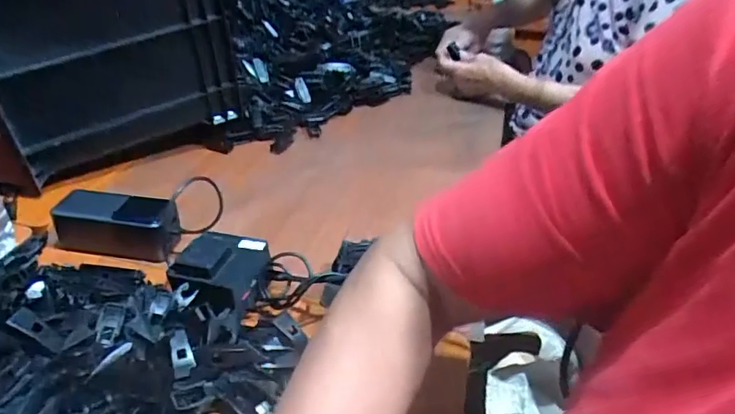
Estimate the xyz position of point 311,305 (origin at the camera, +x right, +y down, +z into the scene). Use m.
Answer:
(-0.056, 0.096, 0.495)

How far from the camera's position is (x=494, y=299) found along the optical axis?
298 mm

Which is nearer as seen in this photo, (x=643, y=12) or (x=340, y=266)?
(x=340, y=266)

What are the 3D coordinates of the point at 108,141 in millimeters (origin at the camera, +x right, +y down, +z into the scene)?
(-358, -91, 674)

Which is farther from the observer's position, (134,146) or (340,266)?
(134,146)

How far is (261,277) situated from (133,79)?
38.2 cm

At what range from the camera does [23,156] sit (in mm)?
604

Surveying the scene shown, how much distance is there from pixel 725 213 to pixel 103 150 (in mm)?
691

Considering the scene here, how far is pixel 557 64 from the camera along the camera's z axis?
3.122 ft

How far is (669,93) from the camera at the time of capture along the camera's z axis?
0.705ft

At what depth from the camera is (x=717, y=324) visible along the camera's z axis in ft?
0.678

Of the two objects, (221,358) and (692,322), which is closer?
(692,322)

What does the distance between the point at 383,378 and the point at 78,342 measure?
0.785ft

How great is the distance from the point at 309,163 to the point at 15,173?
39.6 centimetres

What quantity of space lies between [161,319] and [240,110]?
0.442m

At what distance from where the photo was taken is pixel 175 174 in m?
0.715

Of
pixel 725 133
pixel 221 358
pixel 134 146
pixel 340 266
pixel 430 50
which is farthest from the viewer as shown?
pixel 430 50

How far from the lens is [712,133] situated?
0.667 ft

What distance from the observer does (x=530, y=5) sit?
3.836 feet

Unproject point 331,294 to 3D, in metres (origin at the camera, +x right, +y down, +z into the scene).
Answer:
(-0.034, 0.078, 0.456)

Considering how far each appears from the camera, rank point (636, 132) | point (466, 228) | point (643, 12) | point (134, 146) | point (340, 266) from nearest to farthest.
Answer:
point (636, 132) → point (466, 228) → point (340, 266) → point (134, 146) → point (643, 12)

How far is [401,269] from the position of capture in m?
0.318

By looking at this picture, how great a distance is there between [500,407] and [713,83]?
1.463 feet
